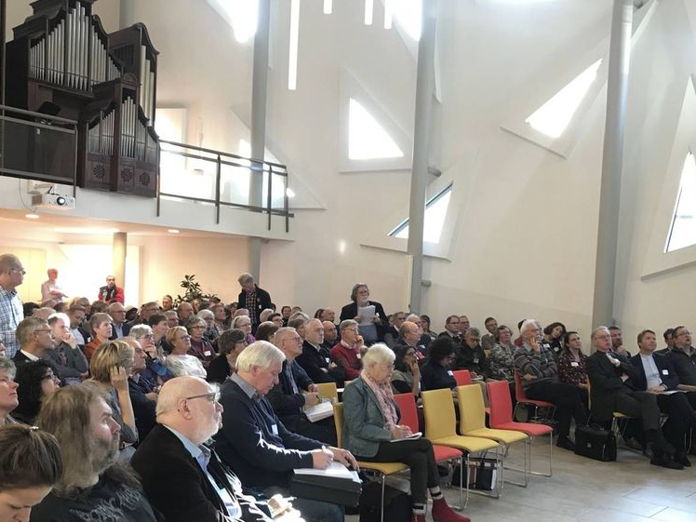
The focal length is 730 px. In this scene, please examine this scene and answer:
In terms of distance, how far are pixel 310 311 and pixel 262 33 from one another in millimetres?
4914

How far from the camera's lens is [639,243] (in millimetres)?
9636

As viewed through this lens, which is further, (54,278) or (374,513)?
(54,278)

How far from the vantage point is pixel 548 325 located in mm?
9879

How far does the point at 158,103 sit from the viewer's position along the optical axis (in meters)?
14.1

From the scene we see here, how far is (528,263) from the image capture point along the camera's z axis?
34.5 ft

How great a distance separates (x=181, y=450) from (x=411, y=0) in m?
10.3

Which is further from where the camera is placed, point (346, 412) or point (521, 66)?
point (521, 66)

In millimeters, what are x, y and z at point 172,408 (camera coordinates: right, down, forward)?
(-626, 525, 2564)

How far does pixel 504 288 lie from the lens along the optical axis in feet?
35.1

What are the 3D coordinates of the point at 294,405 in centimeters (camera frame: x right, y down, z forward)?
(-35, 94, 472)

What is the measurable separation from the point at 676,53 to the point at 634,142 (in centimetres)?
120

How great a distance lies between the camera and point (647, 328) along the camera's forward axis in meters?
9.59

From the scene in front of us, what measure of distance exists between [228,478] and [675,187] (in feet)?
26.9

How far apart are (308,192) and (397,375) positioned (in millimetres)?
6762

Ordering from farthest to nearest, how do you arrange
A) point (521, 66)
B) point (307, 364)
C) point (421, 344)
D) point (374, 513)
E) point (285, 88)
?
point (285, 88) → point (521, 66) → point (421, 344) → point (307, 364) → point (374, 513)

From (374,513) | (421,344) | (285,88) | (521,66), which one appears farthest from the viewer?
(285,88)

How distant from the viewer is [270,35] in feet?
42.3

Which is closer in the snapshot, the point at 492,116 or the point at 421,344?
the point at 421,344

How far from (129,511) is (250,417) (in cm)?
124

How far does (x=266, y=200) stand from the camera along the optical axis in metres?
12.3

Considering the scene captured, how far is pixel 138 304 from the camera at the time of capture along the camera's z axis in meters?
14.3

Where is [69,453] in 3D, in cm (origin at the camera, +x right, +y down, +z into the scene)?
(-78, 54, 201)
